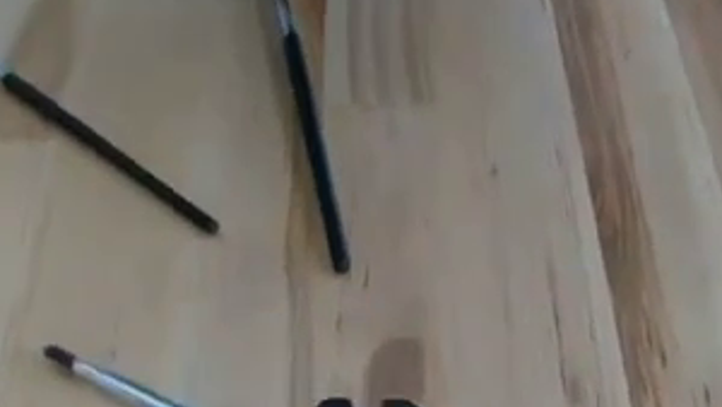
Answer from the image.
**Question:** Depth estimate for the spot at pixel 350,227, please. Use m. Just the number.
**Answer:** 0.250

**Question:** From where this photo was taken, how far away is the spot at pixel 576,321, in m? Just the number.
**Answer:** 0.233

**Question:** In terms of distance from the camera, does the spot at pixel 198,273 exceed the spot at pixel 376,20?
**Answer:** no

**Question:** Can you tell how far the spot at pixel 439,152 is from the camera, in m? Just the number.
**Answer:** 0.270

